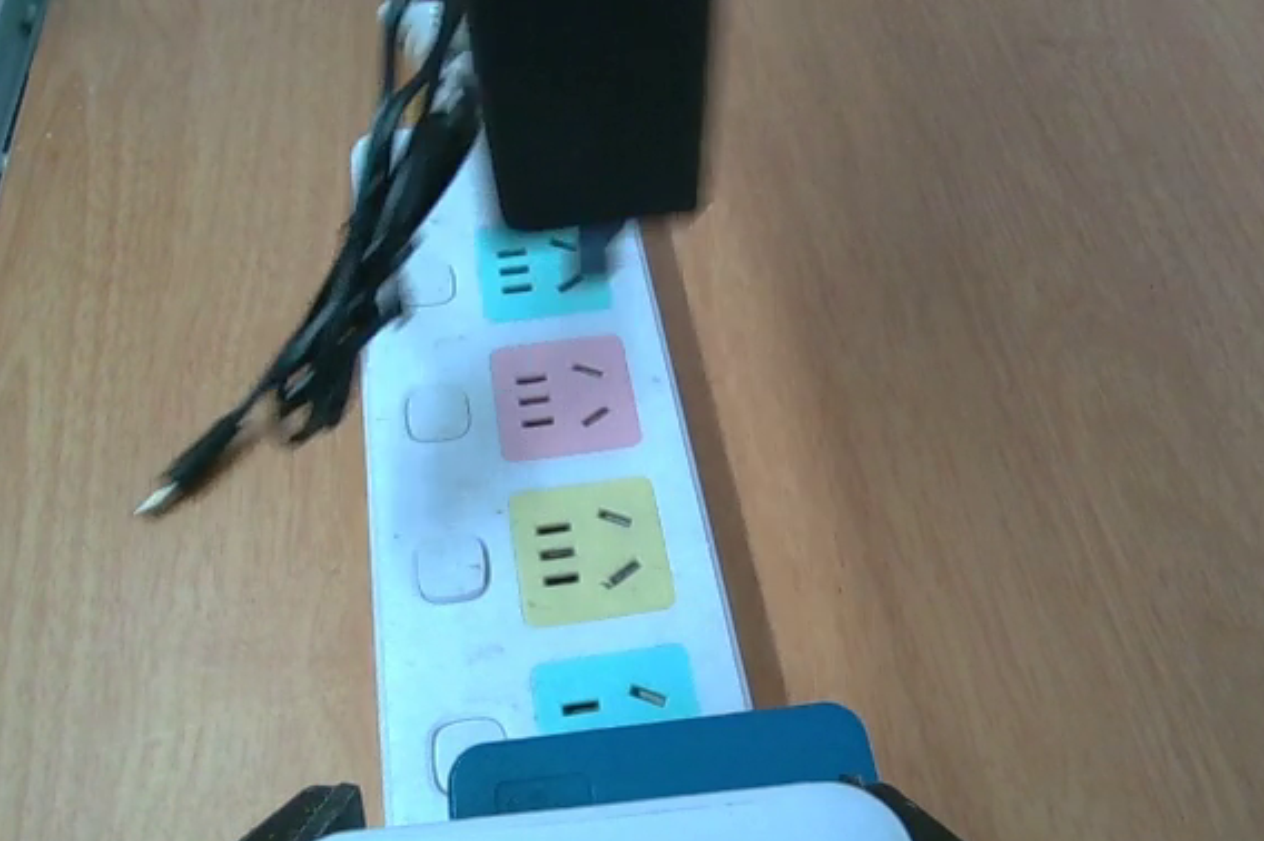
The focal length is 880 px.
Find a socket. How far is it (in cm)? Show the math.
Pixel: (566, 403)
Edge pixels: (498, 406), (630, 389)
Size in the image = sqrt((630 - 498)^2 + (406 - 389)^2) = 133 px
Real size ≈ 3.3 cm
Depth = focal length * real size / size in the image = 880 * 3.3 / 133 = 21.8 cm
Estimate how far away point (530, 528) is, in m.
0.200
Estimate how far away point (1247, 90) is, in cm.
31.3
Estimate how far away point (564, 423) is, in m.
0.213
